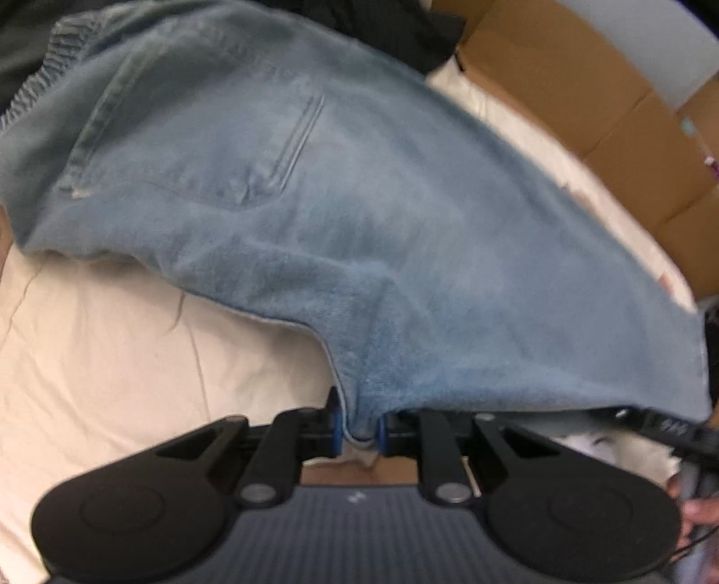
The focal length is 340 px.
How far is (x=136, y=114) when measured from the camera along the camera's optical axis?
0.510ft

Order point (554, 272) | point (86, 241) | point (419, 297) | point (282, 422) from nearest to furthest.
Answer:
point (282, 422) → point (86, 241) → point (419, 297) → point (554, 272)

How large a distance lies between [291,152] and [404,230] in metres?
0.089

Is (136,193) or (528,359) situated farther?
(528,359)

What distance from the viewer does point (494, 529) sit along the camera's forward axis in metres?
0.047

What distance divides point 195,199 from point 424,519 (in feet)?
0.569

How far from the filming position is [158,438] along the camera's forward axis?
146 mm

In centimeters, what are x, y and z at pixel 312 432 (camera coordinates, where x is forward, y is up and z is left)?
(9.2, -3.5, 1.3)

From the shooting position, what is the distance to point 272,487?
62 millimetres

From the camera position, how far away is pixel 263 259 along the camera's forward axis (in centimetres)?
14.1

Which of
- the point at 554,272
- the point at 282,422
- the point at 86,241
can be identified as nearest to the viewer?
the point at 282,422

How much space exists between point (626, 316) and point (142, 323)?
1.526 ft

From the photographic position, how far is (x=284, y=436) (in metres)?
0.083

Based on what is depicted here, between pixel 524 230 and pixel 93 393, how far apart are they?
0.348 meters

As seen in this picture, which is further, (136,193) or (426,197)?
(426,197)

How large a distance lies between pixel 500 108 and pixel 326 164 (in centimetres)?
34.1

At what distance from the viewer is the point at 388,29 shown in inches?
9.07

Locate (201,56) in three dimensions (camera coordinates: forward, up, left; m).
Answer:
(0.163, 0.181, 0.111)

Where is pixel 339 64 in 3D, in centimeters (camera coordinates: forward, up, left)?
(22.1, 20.8, 1.4)

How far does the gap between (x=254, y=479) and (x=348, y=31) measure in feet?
1.087

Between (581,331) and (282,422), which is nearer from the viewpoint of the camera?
(282,422)

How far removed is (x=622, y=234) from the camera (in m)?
0.385

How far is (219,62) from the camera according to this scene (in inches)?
6.93
